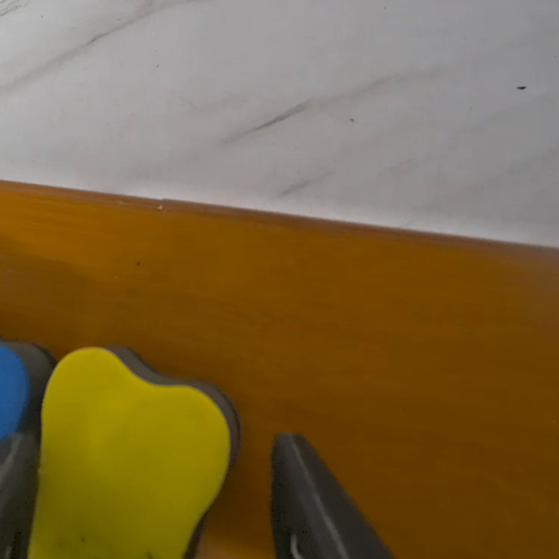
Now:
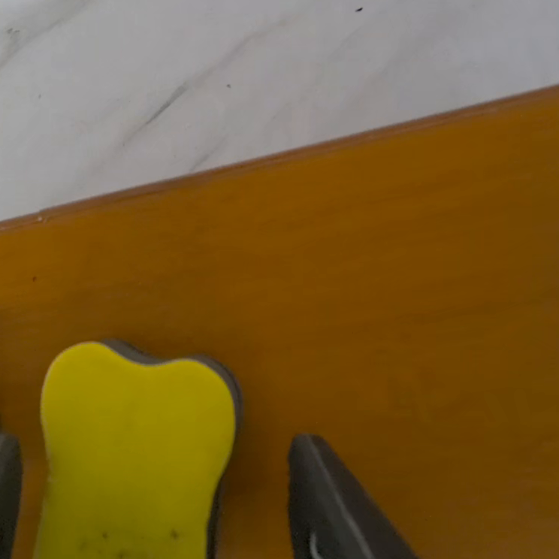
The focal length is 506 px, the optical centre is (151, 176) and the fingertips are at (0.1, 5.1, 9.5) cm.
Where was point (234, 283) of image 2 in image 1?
[339, 350]
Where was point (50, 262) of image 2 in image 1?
[155, 255]
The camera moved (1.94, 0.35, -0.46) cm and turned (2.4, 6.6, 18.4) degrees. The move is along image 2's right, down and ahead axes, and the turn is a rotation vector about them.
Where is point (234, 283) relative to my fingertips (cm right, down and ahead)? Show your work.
Match in image 1: (339, 350)
Lens distortion: small
Corrected for the turn = (339, 350) rotated by (-2.4, -6.6, -18.4) degrees = (325, 308)
Shift in x = 325 - 234 = 91 px
Pixels from centre = 325 - 151 = 174 px
Depth = (focal length × move right - pixels from centre × move ahead) / shift = (506 × 1.94 - 174 × (-0.46)) / 91 = (981.64 - (-80.04)) / 91 = 1061.68 / 91 = 11.7 cm
Right of the camera ≈ 1.9 cm
Down from the camera ≈ 2.3 cm
Offset = (right, down, depth) - fingertips = (1.9, 2.3, 11.7) - (0.1, 5.1, 9.5) = (1.8, -2.8, 2.2) cm
Between the fingers? no
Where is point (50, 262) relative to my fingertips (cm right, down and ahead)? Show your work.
Match in image 1: (155, 255)
Lens distortion: small
Corrected for the turn = (155, 255) rotated by (-2.4, -6.6, -18.4) degrees = (126, 281)
Shift in x = 126 - 50 = 76 px
Pixels from centre = 126 - 151 = -25 px
Depth = (focal length × move right - pixels from centre × move ahead) / shift = (506 × 1.94 - (-25) × (-0.46)) / 76 = (981.64 - 11.5) / 76 = 970.14 / 76 = 12.8 cm
Right of the camera ≈ -2.6 cm
Down from the camera ≈ 2.0 cm
Offset = (right, down, depth) - fingertips = (-2.6, 2.0, 12.8) - (0.1, 5.1, 9.5) = (-2.7, -3.1, 3.3) cm
Between the fingers? no
